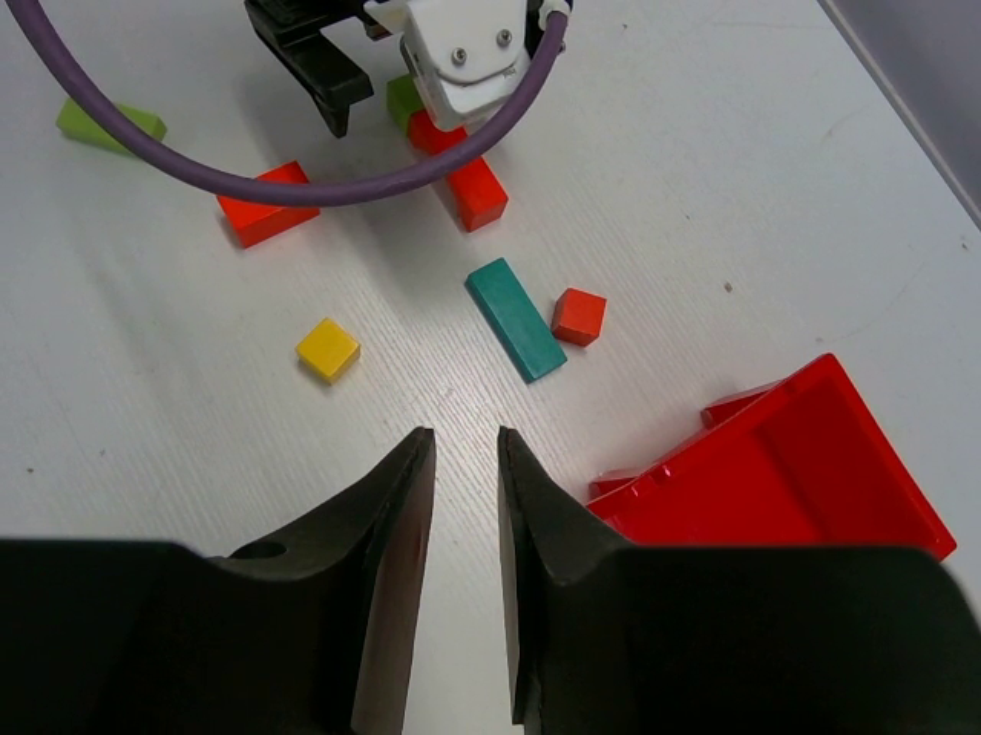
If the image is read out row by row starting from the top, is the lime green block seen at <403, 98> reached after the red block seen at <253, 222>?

No.

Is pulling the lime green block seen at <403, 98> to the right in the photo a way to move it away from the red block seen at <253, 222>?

Yes.

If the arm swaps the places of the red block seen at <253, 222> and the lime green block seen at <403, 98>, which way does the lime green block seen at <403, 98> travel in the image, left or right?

Left.

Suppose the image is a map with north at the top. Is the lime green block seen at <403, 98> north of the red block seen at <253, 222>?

Yes.

